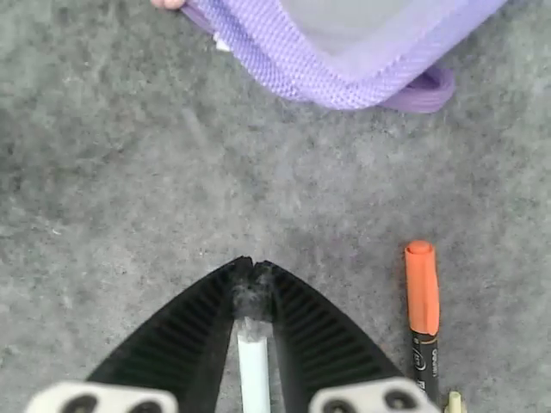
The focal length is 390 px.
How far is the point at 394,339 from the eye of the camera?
185 millimetres

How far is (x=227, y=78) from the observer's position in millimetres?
144

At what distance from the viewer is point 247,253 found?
0.163 metres

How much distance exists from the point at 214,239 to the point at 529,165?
0.462 ft

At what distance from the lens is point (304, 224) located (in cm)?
16.3

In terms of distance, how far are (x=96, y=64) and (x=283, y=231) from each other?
0.304 ft

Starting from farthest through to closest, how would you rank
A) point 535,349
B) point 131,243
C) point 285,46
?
1. point 535,349
2. point 131,243
3. point 285,46

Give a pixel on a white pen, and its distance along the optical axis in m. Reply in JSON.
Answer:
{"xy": [253, 365], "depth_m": 0.165}

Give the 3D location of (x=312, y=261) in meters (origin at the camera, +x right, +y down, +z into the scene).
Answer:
(0.012, 0.024, 0.168)

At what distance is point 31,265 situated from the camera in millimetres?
150

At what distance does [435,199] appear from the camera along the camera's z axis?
17.0 centimetres

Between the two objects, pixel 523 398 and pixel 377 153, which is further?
pixel 523 398

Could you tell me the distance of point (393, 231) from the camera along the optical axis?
0.171m

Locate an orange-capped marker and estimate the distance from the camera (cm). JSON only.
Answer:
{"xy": [420, 297], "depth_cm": 16.9}

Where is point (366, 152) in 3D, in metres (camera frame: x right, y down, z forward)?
(0.034, -0.022, 0.160)

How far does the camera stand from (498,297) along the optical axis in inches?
7.42

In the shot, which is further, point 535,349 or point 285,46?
point 535,349

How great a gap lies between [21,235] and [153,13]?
0.312 ft

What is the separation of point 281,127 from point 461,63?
7.7 centimetres
